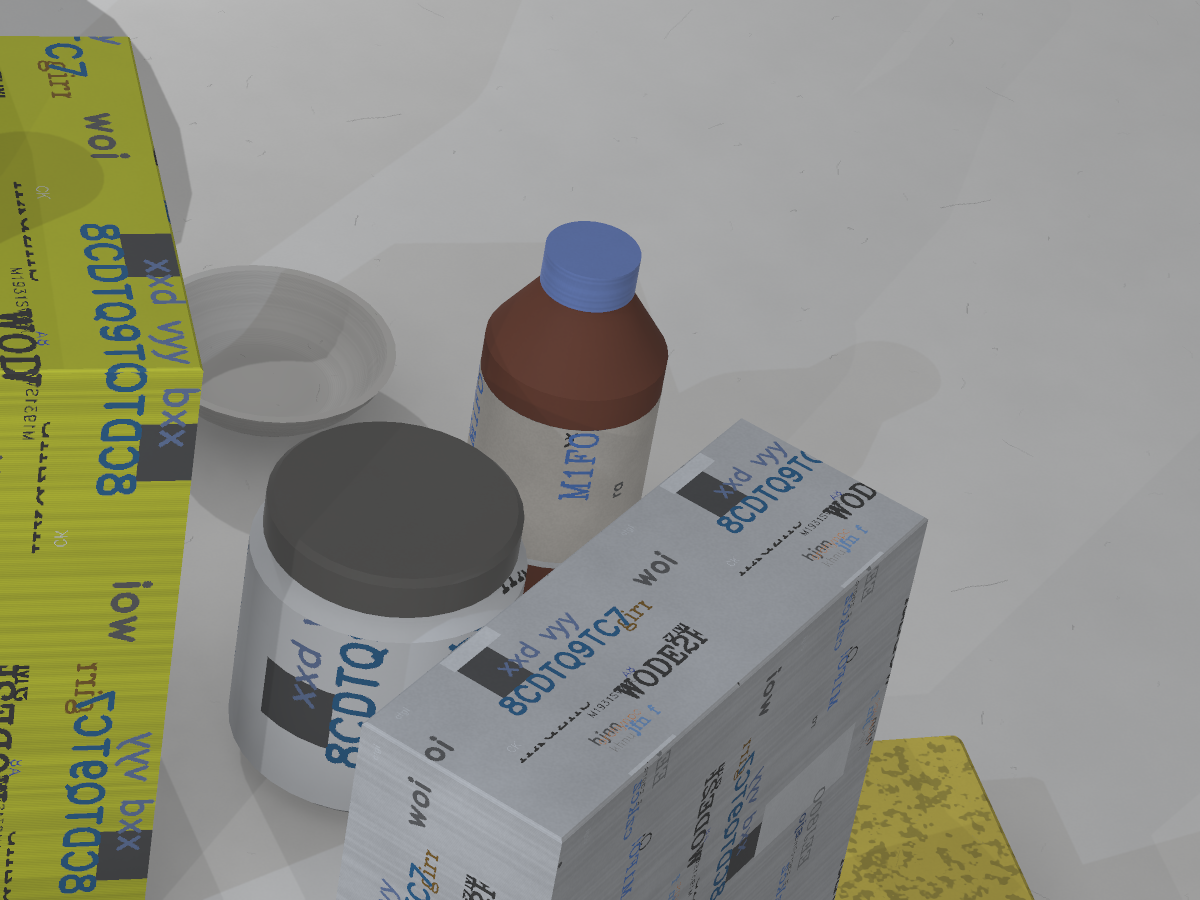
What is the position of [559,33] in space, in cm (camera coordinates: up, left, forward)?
(15.9, 1.5, 166.3)

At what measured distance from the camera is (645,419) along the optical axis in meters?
1.369

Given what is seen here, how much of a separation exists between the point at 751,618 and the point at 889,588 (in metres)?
0.056

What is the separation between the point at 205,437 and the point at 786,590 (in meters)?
0.402

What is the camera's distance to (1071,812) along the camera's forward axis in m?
1.358

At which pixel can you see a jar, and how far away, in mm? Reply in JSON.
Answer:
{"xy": [363, 590], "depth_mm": 1255}

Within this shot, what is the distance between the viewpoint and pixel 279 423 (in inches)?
55.82

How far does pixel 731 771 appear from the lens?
107.6 centimetres

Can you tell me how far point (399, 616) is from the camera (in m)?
1.260

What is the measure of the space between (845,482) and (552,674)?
4.51 inches

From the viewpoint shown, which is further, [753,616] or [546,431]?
[546,431]

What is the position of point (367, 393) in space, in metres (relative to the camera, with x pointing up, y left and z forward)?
(0.019, 0.076, 1.436)

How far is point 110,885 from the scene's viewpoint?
1.250 meters

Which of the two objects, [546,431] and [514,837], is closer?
[514,837]

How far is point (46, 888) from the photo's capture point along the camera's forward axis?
1.246m

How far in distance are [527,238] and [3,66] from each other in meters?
0.355

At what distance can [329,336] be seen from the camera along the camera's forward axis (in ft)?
4.848

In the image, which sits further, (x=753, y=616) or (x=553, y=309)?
(x=553, y=309)
